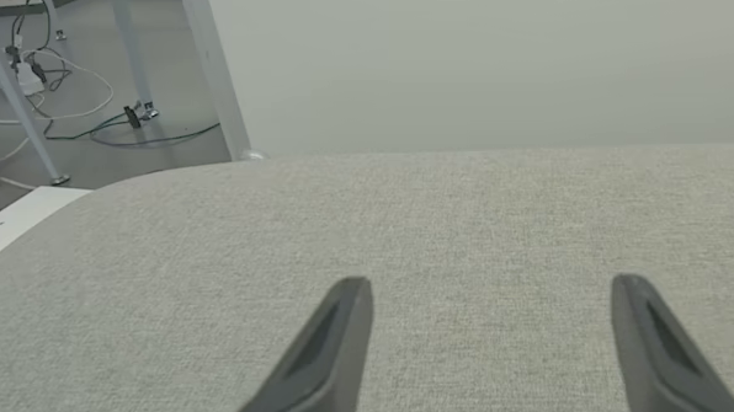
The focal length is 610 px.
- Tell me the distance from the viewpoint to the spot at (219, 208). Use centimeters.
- 40.6 centimeters.
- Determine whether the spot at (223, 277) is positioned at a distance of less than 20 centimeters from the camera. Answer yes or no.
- No.
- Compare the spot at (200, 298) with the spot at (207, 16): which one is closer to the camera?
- The spot at (200, 298).
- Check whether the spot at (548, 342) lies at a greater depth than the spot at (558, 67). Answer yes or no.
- No.
